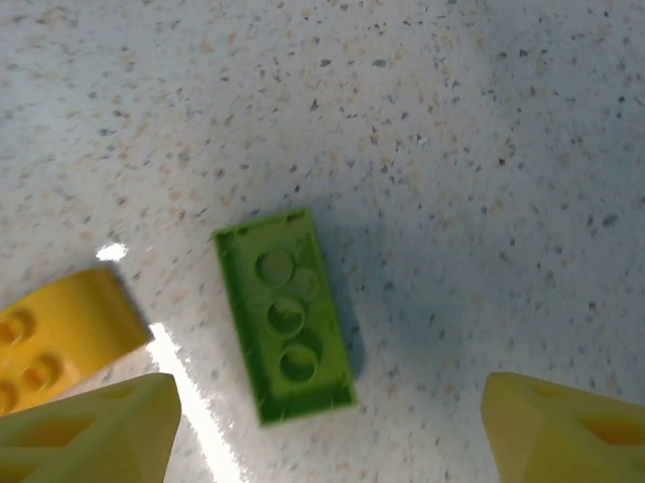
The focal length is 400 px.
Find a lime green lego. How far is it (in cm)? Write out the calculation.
Location: (269, 257)
Edge pixels: (260, 220), (309, 414)
Size in pixels = sqrt((309 - 260)**2 + (414 - 220)**2) = 200 px
Real size ~ 6.3 cm
Distance from the camera = focal length * real size / size in pixels = 400 * 6.3 / 200 = 12.6 cm
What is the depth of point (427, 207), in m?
0.135
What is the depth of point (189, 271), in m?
0.138
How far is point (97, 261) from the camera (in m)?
0.139
